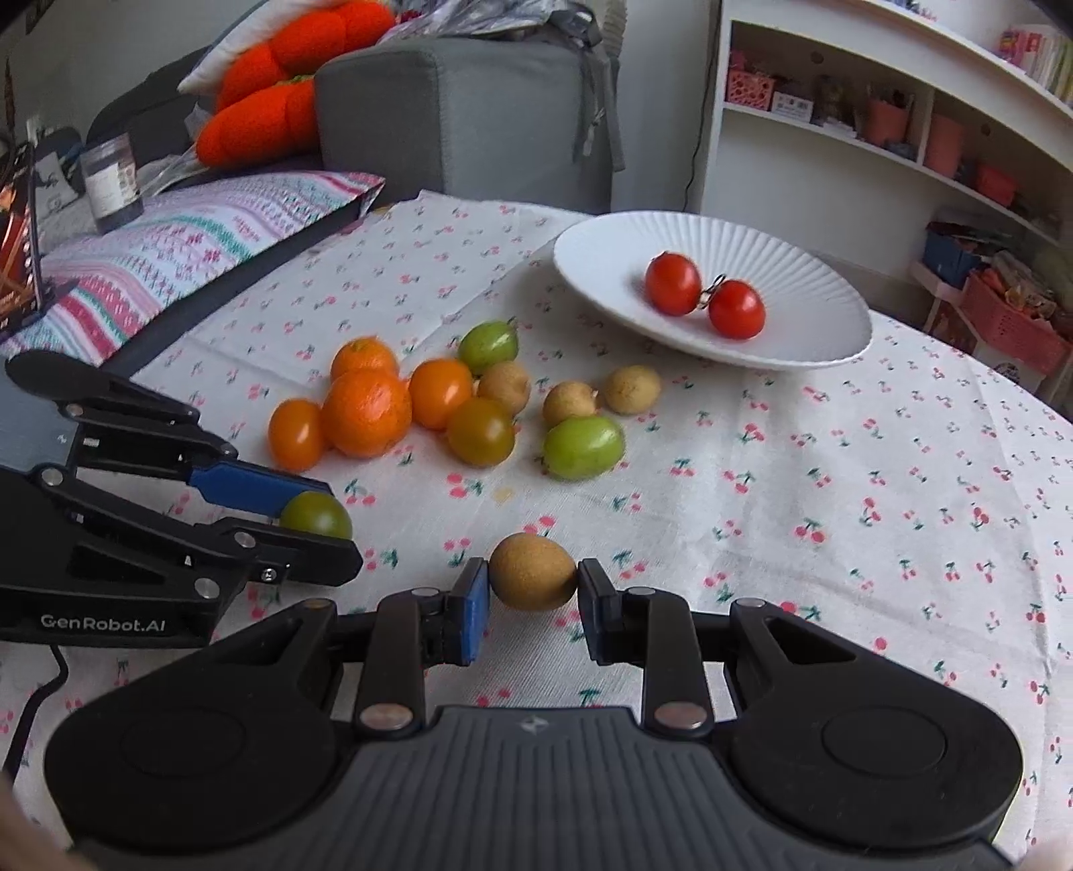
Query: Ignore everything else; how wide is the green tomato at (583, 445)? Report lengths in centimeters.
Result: 3.5 centimeters
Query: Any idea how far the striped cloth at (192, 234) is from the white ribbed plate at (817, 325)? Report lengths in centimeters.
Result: 49.6 centimeters
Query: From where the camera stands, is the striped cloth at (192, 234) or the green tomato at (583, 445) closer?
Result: the green tomato
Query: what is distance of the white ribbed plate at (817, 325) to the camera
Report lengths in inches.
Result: 10.8 inches
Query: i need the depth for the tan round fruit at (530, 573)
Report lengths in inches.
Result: 5.5 inches
